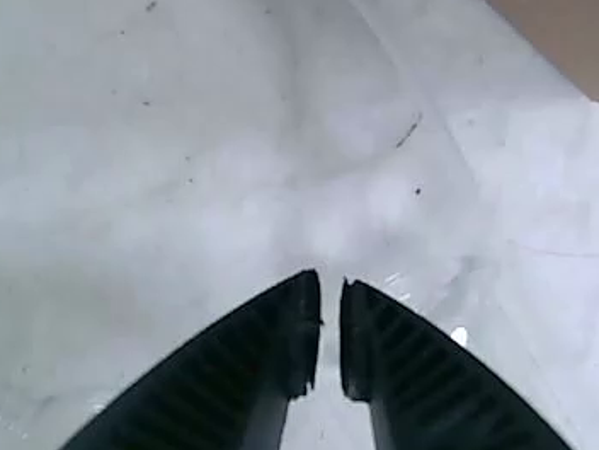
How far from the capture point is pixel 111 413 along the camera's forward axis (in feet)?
0.340

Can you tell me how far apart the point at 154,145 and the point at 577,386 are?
0.349ft

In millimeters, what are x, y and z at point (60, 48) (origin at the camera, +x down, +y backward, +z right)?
(-35, -156, -47)

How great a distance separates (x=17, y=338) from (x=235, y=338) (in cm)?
6.4

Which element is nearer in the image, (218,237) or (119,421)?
(119,421)

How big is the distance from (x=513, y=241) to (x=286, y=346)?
65 millimetres

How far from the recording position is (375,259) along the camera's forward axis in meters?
0.164

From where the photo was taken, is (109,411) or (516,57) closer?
(109,411)

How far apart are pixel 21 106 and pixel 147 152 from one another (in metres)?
0.026

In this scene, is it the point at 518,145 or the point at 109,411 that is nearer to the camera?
the point at 109,411

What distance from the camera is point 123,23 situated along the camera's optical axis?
0.156 m

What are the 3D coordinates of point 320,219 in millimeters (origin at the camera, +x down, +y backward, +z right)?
(-1, -162, 4)

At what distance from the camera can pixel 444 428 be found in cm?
10.0

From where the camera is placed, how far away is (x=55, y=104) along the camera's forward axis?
0.158 metres

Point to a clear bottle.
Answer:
(382, 159)

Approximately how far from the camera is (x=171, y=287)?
16.4 cm

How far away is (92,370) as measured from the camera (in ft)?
0.545

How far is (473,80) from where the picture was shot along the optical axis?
0.158 meters
